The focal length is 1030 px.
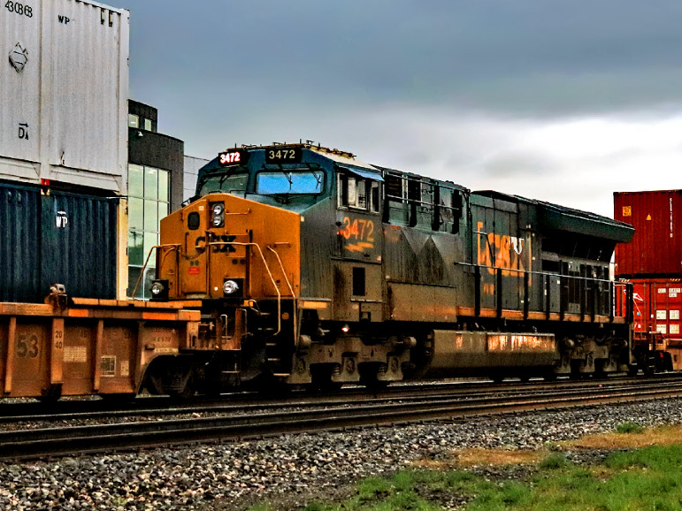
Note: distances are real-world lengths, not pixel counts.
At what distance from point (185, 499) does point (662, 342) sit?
75.1ft

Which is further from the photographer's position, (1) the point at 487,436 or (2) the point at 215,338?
(2) the point at 215,338

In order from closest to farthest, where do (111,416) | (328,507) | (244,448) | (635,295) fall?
1. (328,507)
2. (244,448)
3. (111,416)
4. (635,295)

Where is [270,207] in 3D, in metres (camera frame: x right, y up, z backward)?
(-1.12, 0.77, -16.44)

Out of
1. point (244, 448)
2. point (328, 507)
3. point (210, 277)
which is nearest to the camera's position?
point (328, 507)

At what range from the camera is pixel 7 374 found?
41.7 ft

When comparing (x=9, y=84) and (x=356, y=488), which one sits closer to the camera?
(x=356, y=488)

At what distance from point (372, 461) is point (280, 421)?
2.59 meters

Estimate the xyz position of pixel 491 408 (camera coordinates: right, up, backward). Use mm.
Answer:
(2295, -2343, -15642)

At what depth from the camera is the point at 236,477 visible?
30.4 ft

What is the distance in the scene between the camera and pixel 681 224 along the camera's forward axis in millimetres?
29664

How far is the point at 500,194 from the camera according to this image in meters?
21.9

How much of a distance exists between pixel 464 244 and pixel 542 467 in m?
11.0

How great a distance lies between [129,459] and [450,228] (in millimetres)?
11319

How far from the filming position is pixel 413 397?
1832 cm

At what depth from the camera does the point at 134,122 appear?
59679 mm

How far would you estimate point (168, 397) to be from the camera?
16.3 meters

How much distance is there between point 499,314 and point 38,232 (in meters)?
9.81

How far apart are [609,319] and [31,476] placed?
63.0ft

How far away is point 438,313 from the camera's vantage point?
19.6 m

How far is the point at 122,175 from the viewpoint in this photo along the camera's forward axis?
2063 cm

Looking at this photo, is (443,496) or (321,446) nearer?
(443,496)

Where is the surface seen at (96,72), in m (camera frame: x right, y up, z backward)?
(-4.97, 3.74, -21.19)
